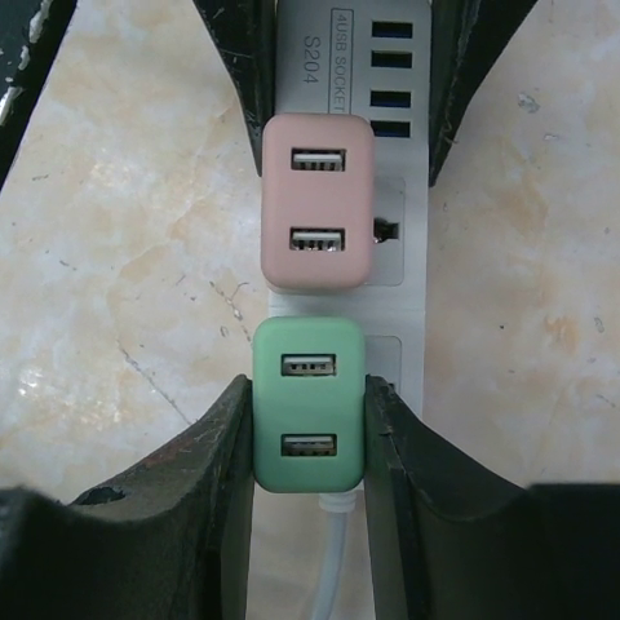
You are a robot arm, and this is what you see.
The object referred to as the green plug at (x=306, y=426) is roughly 1.5 inches long.
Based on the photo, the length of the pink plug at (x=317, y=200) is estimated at 1.6 inches.
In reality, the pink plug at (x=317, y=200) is 1.0 inches wide.
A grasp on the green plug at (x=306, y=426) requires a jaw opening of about 1.0 inches.
